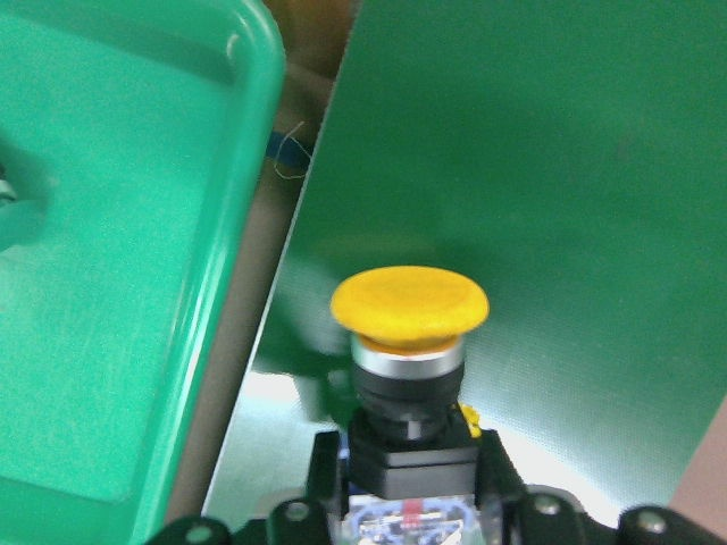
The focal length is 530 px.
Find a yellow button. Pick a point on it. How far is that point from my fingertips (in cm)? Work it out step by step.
Where the fingertips would meet: pixel (405, 466), depth: about 16.0 cm
Yellow button: pixel (400, 307), depth: about 13.0 cm
Forward = object depth - fingertip depth = 13.0 - 16.0 = -3.0 cm
Right of the fingertips: about -0.3 cm
Down from the fingertips: about -5.1 cm
Straight-line distance = sqrt(forward^2 + right^2 + down^2) = sqrt((-3.0)^2 + (-0.3)^2 + (-5.1)^2) = 5.9 cm
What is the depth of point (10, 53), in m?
0.199
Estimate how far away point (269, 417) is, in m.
0.166
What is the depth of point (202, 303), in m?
0.204
